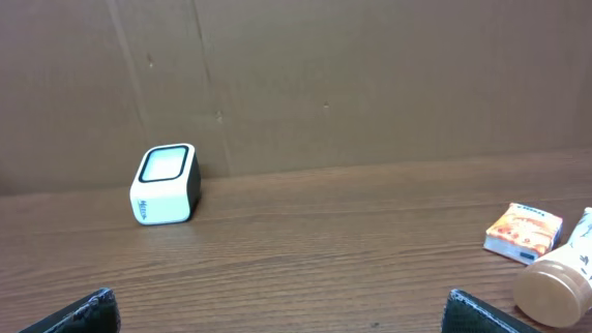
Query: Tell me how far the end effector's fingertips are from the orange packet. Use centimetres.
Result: I'd put it at 36.4 cm.
